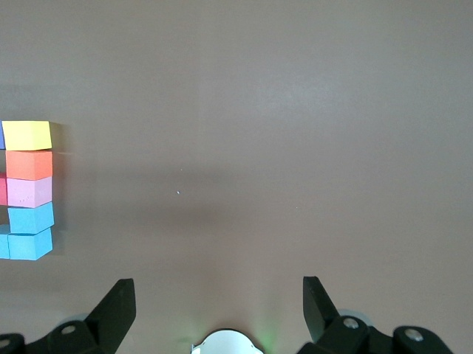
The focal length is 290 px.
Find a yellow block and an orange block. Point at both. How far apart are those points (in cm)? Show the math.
Yellow block: at (25, 136), depth ≈ 59.8 cm
Orange block: at (25, 165), depth ≈ 61.0 cm
Gap in the image plane ≈ 6.3 cm
Depth gap = 61.0 - 59.8 = 1.2 cm
Total distance = √(gap in the image plane² + depth gap²) = √(6.3² + 1.2²) = 6.4 cm
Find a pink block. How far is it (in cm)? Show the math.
Pixel: (25, 193)
Edge pixels: (29, 180), (30, 207)
Size in pixels = √((30 - 29)² + (207 - 180)²) = 27 px
Actual size ≈ 6.2 cm
Depth = focal length × actual size / size in pixels = 290 × 6.2 / 27 = 66.6 cm
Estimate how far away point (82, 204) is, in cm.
69.2
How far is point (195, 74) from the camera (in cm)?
62.7
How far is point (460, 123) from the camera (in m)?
0.627
